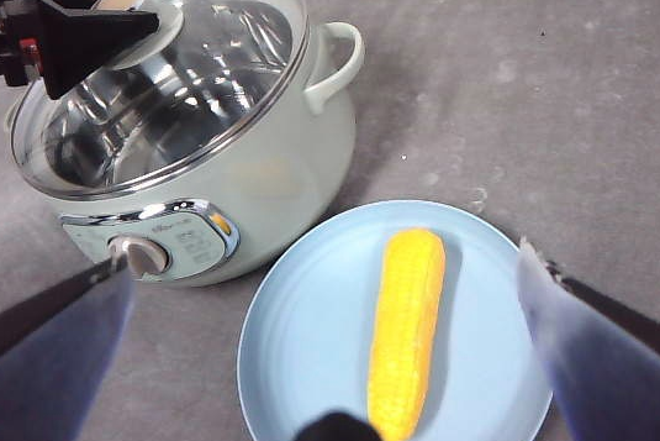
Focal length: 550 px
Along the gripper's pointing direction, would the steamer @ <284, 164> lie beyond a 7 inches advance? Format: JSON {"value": true}
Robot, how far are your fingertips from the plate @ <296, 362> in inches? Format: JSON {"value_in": 10.5}
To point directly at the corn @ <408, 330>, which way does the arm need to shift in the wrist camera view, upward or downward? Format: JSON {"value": "down"}
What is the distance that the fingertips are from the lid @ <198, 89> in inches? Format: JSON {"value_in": 16.0}
